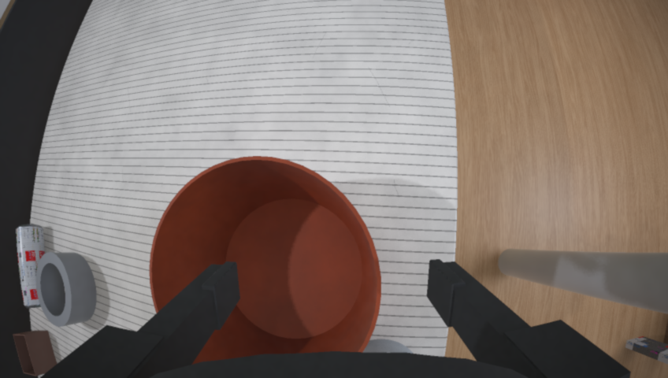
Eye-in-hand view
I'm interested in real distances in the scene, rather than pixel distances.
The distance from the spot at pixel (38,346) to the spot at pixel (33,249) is 169 mm.
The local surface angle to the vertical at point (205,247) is 11°.
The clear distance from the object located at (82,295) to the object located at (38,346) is 92 mm.
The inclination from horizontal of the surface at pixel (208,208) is 83°.
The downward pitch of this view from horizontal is 78°.
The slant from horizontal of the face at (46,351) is 90°.
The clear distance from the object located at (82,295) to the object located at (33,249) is 17 mm.
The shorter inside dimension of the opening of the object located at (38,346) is 55 mm.
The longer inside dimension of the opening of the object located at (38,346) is 68 mm.
